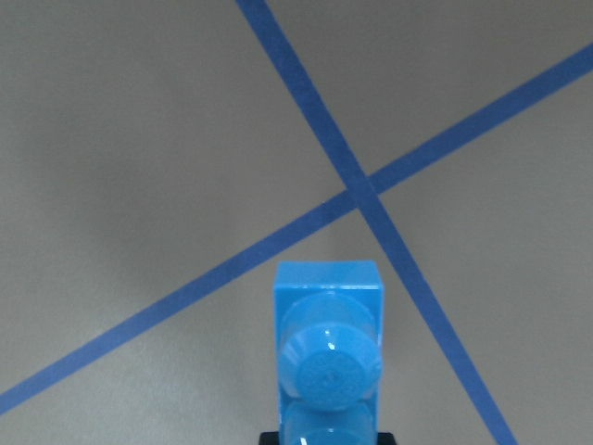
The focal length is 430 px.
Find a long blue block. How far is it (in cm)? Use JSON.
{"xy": [328, 357], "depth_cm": 12.1}
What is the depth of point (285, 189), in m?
0.20
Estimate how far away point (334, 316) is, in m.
0.13
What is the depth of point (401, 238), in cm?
20.2
